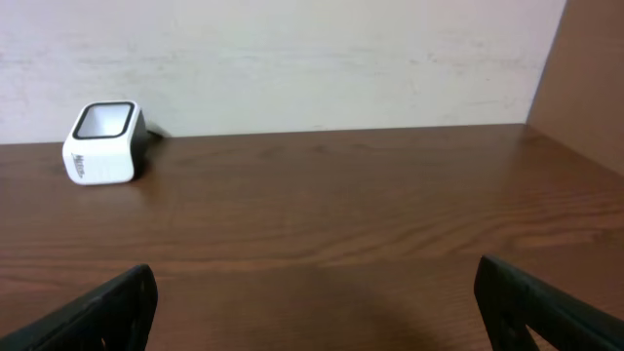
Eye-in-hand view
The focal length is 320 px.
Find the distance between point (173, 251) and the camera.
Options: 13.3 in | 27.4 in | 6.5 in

13.3 in

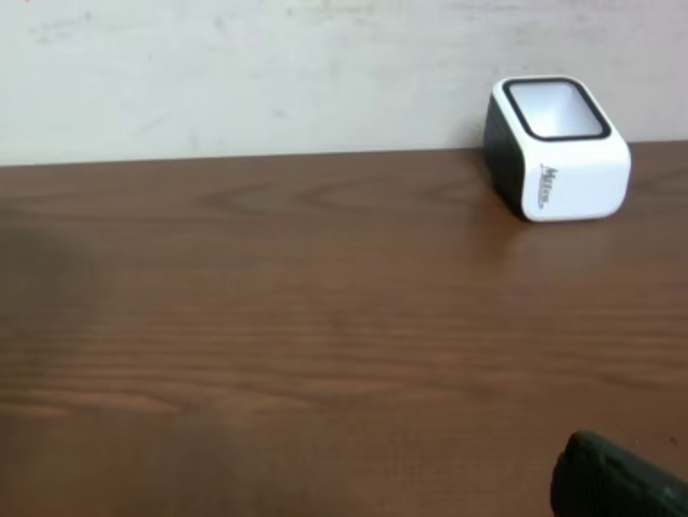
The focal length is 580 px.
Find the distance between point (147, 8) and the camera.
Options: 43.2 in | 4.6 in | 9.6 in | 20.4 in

20.4 in

